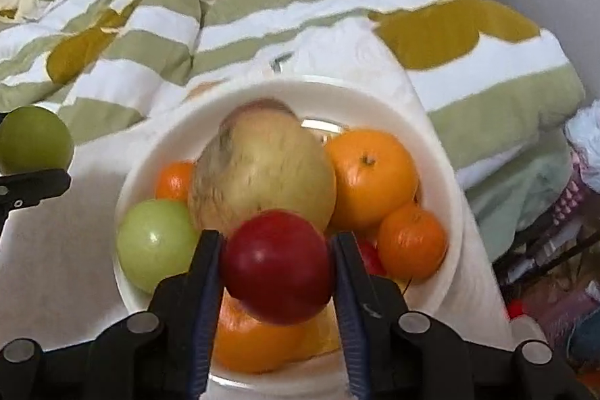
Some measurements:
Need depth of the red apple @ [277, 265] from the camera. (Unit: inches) 4.0
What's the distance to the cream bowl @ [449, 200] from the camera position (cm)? 21.0
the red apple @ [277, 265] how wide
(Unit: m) 0.032
